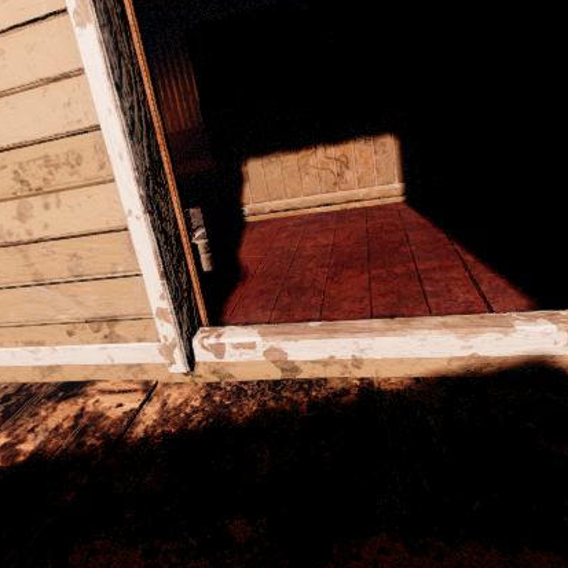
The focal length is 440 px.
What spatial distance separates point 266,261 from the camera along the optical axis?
3.08 metres

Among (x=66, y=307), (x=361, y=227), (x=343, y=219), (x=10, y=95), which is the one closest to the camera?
(x=10, y=95)

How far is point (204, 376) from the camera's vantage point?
2044 mm

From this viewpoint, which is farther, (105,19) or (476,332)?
(476,332)

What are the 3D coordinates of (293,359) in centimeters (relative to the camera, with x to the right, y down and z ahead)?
(3, 31, 192)

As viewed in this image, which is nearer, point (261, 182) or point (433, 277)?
point (433, 277)

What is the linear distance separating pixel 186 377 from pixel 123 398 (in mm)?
302

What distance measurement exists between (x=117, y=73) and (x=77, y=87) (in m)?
0.23

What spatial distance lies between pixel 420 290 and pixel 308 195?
2.02 metres

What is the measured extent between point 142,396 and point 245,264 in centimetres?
135

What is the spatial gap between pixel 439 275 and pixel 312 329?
35.6 inches

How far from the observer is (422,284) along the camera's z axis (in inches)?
94.1

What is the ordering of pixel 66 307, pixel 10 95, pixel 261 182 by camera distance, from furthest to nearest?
pixel 261 182
pixel 66 307
pixel 10 95

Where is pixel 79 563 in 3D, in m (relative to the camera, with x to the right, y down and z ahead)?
(-0.61, 0.81, 1.28)

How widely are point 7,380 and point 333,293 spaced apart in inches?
72.8

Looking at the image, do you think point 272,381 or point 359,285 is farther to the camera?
point 359,285

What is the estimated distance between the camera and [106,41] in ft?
4.69

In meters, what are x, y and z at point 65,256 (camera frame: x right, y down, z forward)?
(-1.01, -0.13, 1.91)

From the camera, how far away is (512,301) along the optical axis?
209 centimetres

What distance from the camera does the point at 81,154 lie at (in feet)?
5.56

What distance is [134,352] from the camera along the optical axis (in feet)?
6.73

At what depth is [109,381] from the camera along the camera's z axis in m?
2.12

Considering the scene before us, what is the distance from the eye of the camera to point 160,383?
2092mm
